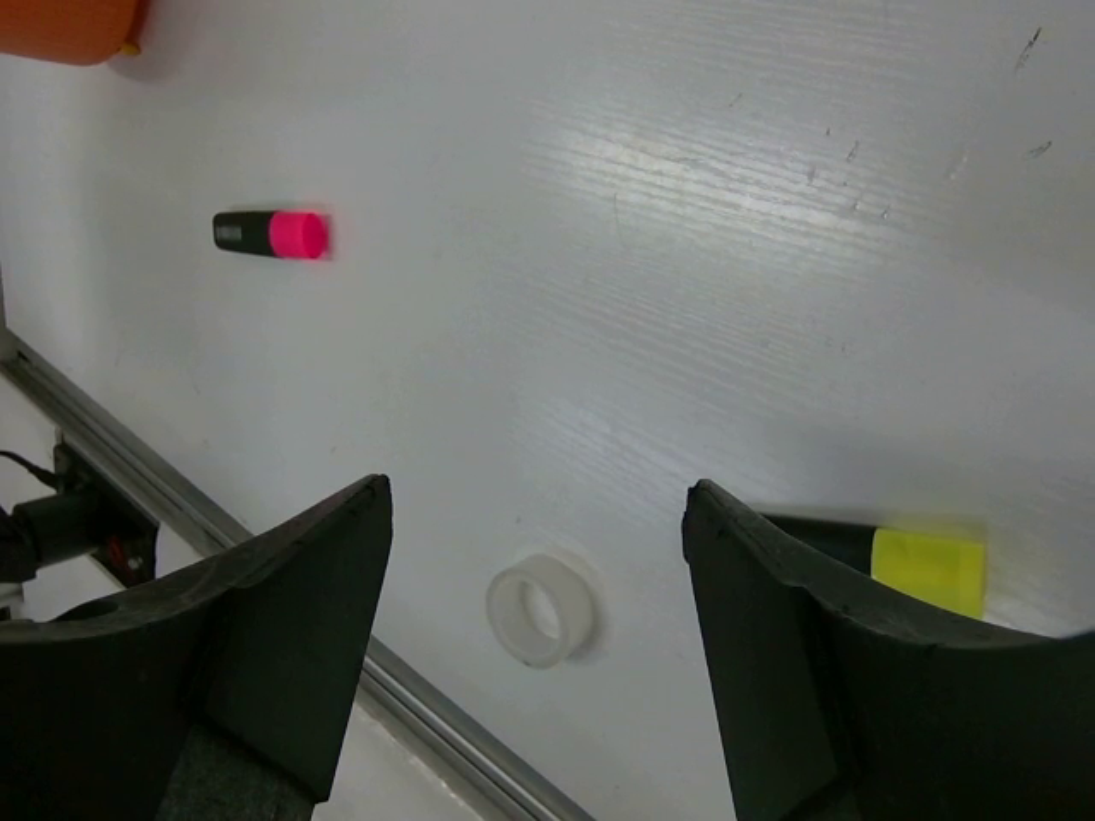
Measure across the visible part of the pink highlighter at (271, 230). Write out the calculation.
Actual size: about 2.5 cm
Endpoints: (271, 211), (271, 255)
Apparent size = 255 - 211 = 44 px
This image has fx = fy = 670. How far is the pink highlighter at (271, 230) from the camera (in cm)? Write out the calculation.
Depth = focal length * actual size / apparent size = 670 * 2.5 / 44 = 38.1 cm
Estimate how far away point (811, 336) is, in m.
0.239
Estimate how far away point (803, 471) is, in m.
0.249
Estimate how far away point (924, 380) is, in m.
0.220
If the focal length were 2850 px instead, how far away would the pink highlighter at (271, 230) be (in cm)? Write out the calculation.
Depth = focal length * actual size / apparent size = 2850 * 2.5 / 44 = 161.9 cm
